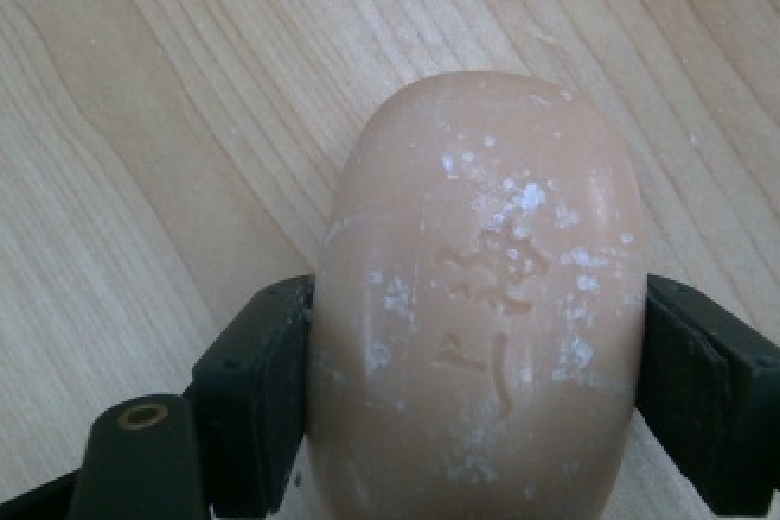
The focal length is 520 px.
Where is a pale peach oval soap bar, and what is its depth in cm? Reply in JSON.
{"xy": [477, 302], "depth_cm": 7.2}
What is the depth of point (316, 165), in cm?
11.1
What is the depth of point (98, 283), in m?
0.110
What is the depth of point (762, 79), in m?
0.111
